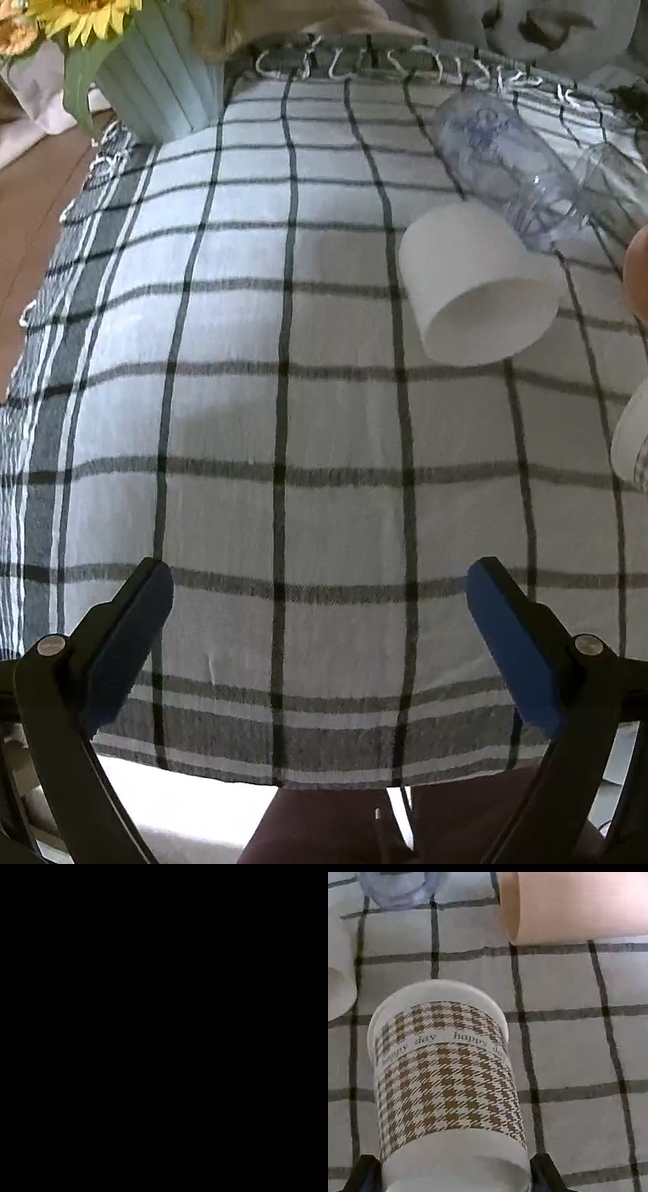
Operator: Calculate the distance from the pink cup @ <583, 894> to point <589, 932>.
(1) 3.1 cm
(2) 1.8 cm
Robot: (1)
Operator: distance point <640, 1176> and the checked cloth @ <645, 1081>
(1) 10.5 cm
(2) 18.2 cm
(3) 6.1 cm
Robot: (3)
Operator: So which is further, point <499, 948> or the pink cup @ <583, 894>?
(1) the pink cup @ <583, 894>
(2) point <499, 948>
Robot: (2)
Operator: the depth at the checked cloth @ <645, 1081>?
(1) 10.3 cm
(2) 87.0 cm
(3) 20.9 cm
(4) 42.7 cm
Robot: (3)
